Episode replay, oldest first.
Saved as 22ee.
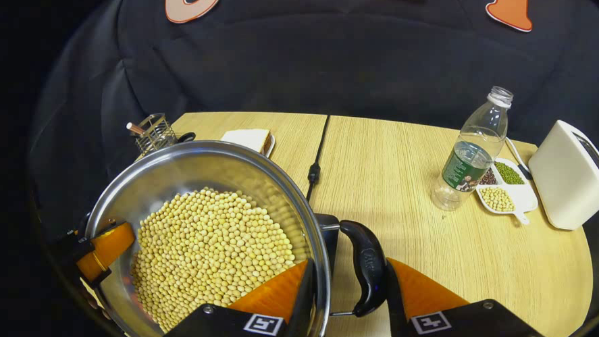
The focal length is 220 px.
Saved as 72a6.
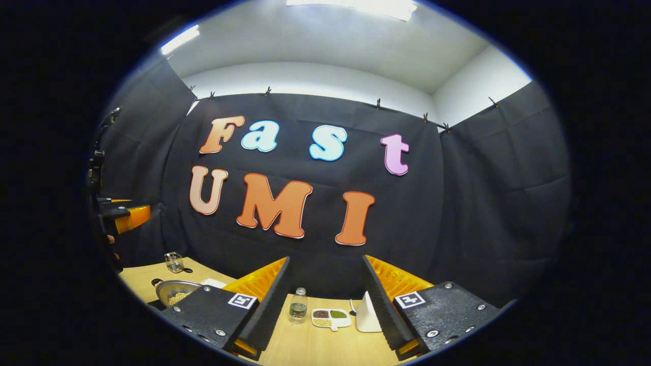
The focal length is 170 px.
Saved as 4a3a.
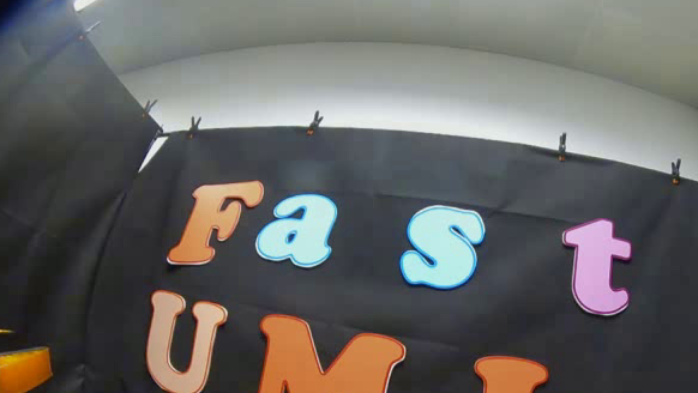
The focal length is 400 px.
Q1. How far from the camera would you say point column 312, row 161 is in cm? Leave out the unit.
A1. 116.7

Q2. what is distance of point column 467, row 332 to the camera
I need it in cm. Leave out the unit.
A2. 77.5

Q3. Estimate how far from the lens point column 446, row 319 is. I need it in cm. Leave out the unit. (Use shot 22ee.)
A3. 5.1

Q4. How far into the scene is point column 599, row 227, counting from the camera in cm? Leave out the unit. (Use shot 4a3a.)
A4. 86.1

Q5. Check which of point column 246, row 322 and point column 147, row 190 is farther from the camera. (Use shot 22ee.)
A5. point column 147, row 190

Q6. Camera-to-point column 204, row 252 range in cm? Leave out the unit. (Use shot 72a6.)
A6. 79.1

